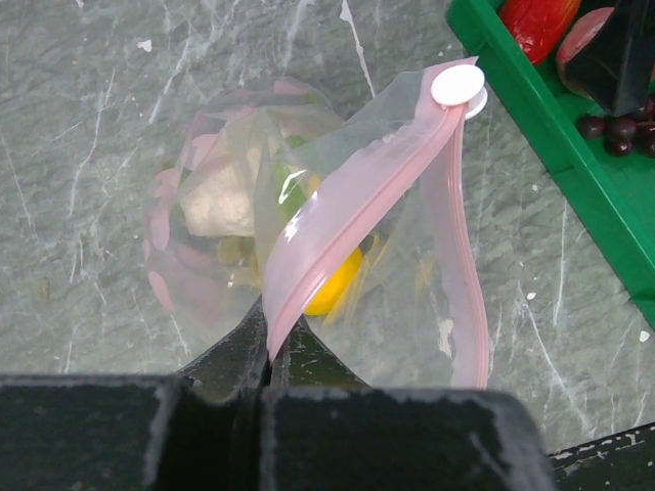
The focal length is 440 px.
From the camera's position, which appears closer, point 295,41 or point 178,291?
point 178,291

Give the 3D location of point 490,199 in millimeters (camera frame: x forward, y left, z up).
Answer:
(394, -142, 40)

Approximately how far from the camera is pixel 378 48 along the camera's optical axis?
39.3cm

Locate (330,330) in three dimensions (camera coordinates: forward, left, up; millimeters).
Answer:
(372, -2, -72)

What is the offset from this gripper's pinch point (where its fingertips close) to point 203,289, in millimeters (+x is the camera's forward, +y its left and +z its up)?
(198, 83, -17)

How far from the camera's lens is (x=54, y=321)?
0.349 m

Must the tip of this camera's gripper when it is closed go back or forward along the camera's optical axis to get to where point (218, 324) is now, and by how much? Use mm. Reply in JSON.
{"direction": "forward", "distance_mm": 212}

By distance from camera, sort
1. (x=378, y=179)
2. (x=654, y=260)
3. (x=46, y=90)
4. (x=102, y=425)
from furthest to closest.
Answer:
(x=46, y=90) → (x=654, y=260) → (x=378, y=179) → (x=102, y=425)

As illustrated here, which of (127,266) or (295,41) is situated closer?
(127,266)

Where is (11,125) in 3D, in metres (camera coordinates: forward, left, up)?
(0.356, 0.268, 0.102)

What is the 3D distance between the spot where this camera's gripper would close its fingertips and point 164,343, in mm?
249

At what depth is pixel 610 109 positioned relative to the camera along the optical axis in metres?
0.316

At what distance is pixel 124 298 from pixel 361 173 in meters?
0.308

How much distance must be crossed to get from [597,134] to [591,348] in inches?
7.23

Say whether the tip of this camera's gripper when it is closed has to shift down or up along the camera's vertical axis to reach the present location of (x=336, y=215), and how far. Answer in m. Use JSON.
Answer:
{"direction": "up", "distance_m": 0.025}

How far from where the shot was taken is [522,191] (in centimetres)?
39.8

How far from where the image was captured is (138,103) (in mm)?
368

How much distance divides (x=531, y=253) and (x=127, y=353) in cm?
35.5

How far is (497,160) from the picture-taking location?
39.7cm

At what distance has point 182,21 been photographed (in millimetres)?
377

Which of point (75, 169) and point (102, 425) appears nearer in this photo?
point (102, 425)

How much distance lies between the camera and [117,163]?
363 millimetres

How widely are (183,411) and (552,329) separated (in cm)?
41.5

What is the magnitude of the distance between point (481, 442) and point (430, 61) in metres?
0.413

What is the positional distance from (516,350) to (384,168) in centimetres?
32.9

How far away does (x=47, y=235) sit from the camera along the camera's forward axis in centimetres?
35.3

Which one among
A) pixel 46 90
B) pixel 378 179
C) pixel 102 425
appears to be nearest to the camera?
pixel 102 425
